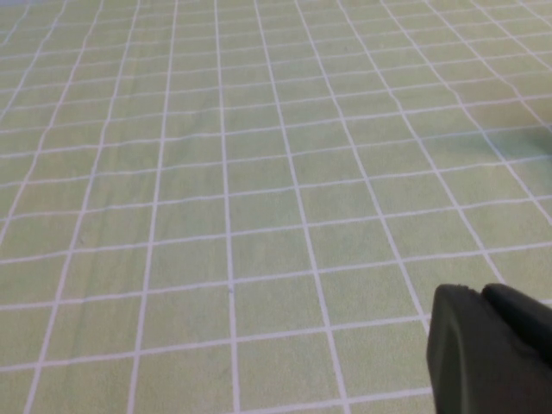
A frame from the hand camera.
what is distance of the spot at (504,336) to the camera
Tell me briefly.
Maybe 3.6 in.
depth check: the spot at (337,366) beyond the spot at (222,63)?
No
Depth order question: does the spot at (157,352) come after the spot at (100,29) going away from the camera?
No
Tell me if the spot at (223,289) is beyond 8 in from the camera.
Yes
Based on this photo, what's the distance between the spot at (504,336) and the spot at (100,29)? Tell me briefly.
The distance is about 25.1 in.
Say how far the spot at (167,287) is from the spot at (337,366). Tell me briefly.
Roughly 4.3 in in a straight line.
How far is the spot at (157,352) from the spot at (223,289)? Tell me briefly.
They're about 2.0 in apart.
